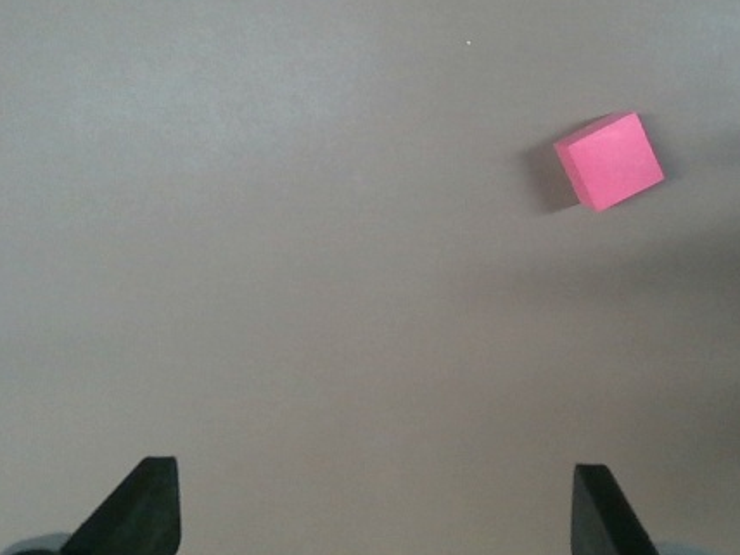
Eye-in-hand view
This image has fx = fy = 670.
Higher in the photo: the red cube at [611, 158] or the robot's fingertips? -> The red cube at [611, 158].
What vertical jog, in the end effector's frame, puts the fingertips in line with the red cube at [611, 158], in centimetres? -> 10.0 cm up.
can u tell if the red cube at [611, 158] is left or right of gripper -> Right.
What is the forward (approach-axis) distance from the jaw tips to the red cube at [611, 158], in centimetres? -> 37.3 cm.
